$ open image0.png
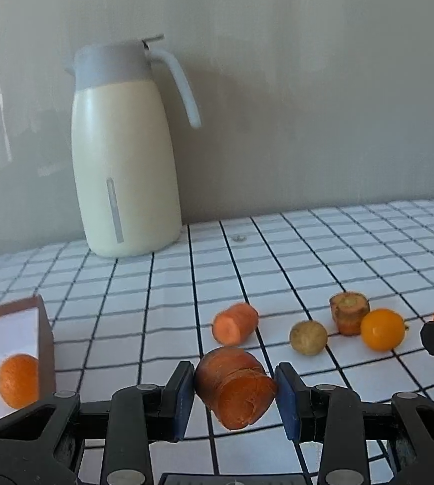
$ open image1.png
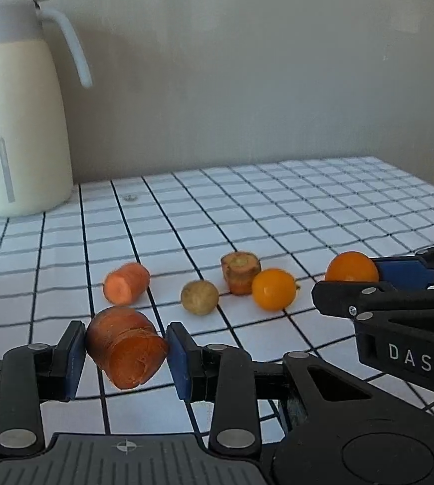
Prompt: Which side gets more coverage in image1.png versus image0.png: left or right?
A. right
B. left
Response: A. right

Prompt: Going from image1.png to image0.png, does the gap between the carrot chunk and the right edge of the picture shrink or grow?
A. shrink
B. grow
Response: A. shrink

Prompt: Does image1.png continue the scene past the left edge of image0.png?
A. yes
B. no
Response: B. no

